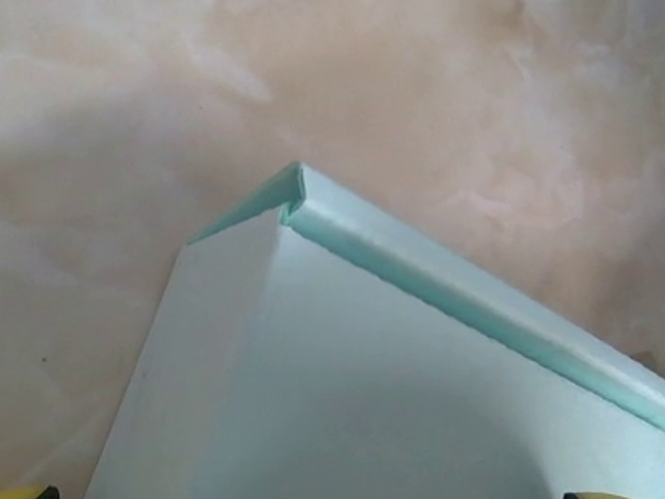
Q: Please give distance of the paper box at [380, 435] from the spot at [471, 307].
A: 2.2 cm
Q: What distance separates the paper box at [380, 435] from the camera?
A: 7.9 cm
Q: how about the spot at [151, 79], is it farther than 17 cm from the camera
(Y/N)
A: N
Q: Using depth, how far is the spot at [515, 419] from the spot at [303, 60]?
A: 8.3 cm
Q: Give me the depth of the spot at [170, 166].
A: 11.3 cm
